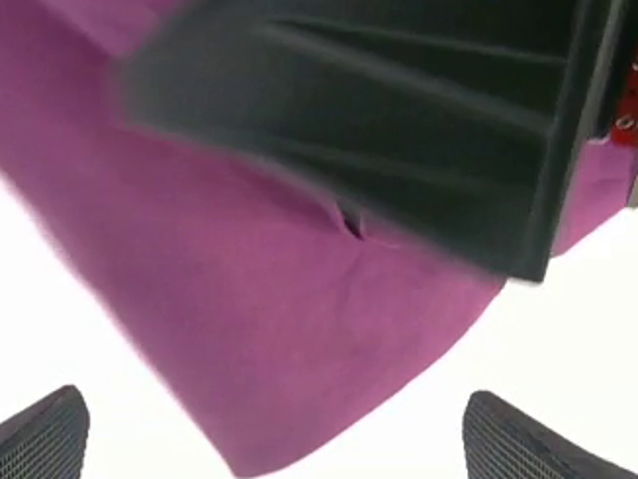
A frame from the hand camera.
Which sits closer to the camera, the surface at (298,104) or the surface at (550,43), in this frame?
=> surface at (550,43)
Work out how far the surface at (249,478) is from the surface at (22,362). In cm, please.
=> 9.6
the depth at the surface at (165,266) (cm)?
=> 24.9
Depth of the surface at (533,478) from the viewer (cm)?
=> 10.8
